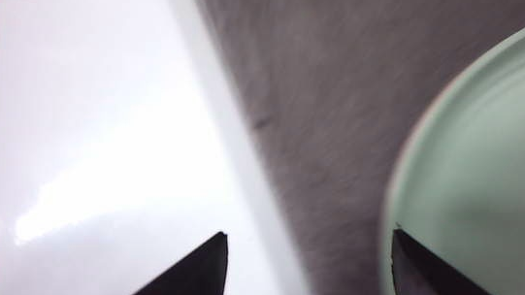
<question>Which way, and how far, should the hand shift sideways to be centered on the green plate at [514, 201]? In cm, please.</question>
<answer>Maybe 9.9 centimeters to the right.</answer>
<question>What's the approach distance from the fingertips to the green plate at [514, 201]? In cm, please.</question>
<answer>8.4 centimeters forward.</answer>
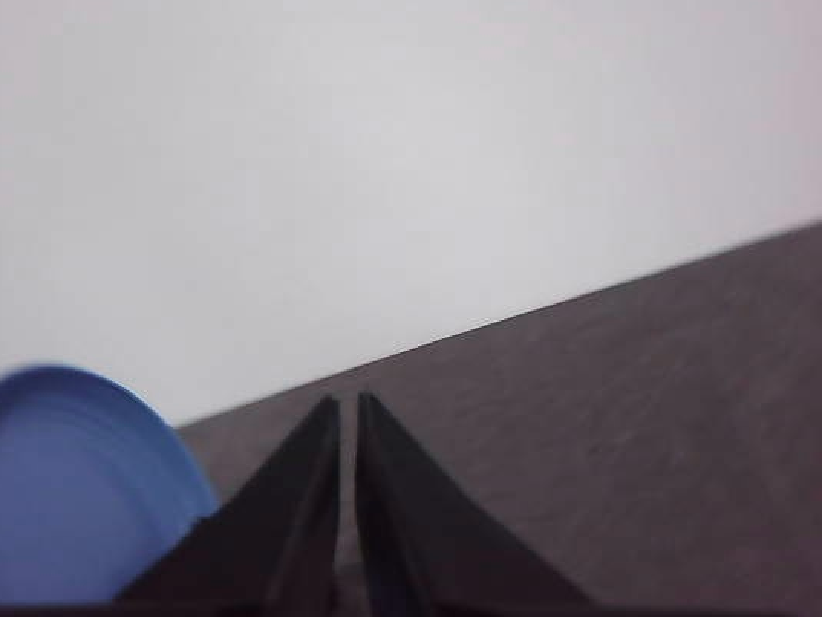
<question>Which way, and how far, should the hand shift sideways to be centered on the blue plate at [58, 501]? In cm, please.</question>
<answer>Maybe 15.3 centimeters to the left.</answer>
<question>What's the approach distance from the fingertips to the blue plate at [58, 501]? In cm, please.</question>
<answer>19.4 centimeters forward.</answer>
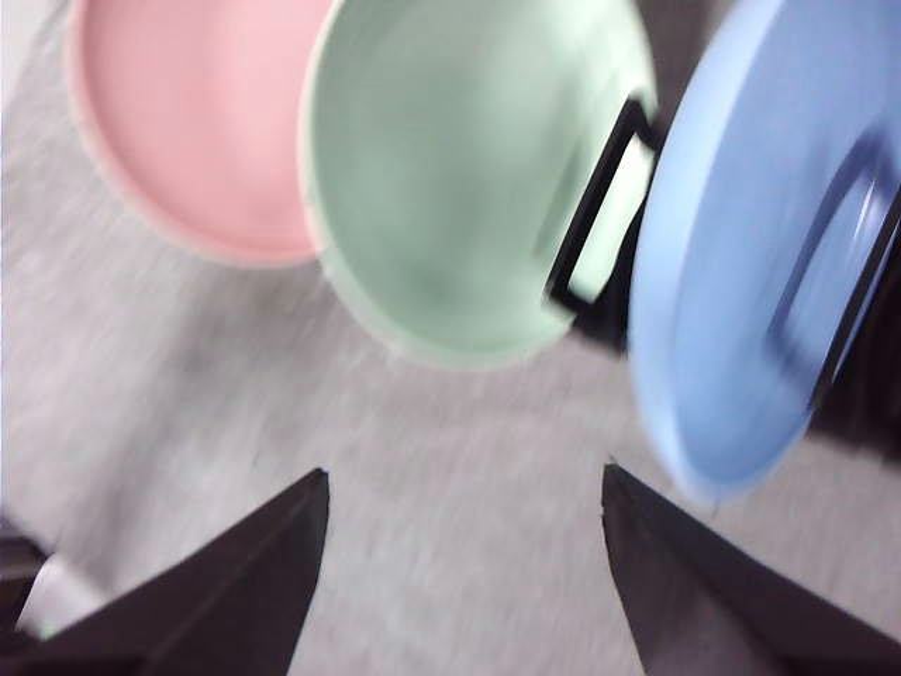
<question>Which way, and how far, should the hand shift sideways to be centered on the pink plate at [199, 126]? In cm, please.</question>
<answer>Maybe 15.6 centimeters to the left.</answer>
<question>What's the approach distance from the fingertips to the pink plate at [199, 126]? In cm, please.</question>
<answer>29.3 centimeters forward.</answer>
